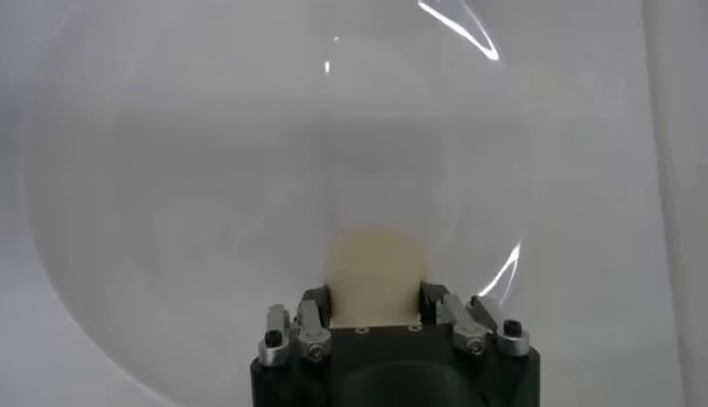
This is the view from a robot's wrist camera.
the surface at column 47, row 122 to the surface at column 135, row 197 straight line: 6.5 centimeters
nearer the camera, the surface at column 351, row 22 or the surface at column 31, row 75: The surface at column 31, row 75
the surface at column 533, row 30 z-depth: 32.2 centimeters
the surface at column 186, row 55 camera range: 23.4 centimeters
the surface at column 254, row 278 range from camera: 23.9 centimeters
